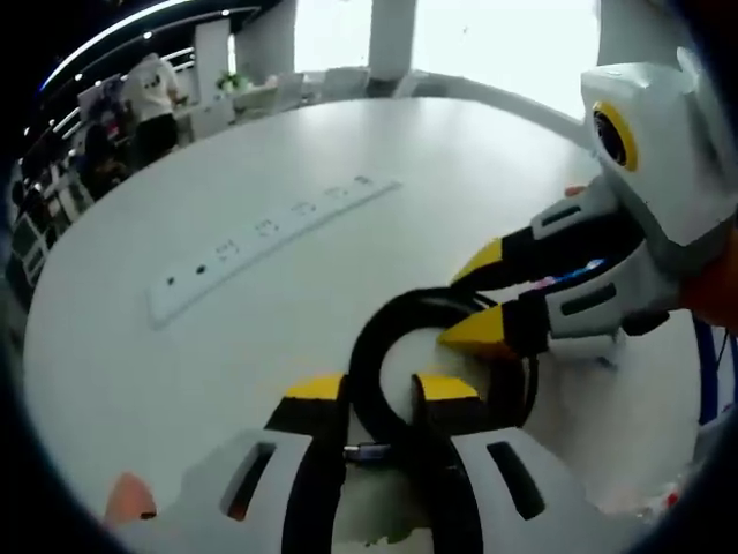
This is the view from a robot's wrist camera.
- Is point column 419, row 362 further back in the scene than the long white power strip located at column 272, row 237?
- nope
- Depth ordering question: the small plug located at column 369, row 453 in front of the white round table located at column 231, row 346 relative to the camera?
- yep
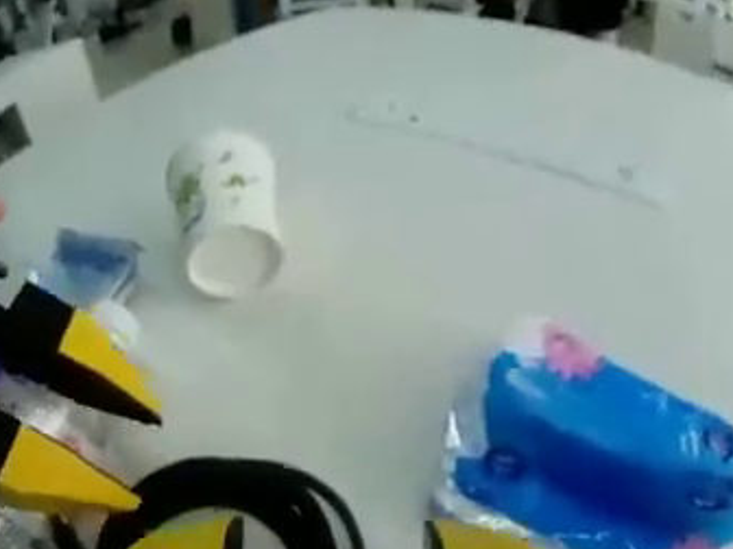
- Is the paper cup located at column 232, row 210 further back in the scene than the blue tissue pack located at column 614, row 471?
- yep
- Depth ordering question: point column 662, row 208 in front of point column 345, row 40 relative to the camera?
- yep
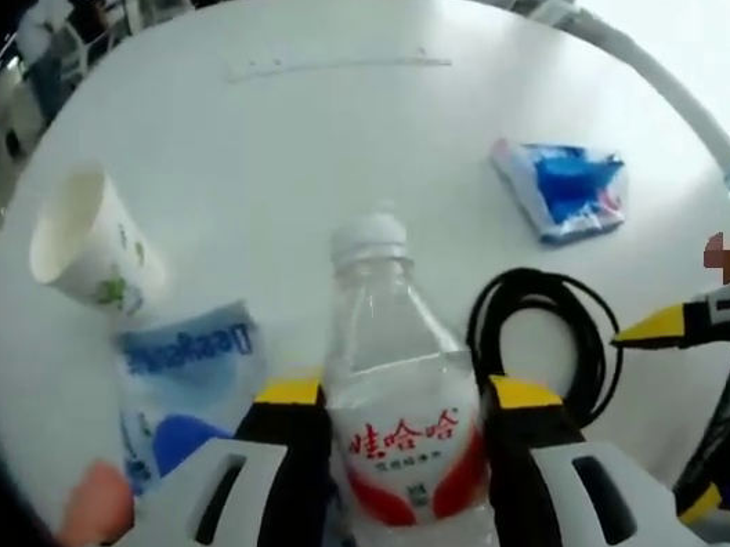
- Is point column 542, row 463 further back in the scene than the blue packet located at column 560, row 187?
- nope
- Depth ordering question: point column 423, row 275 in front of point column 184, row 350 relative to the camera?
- nope
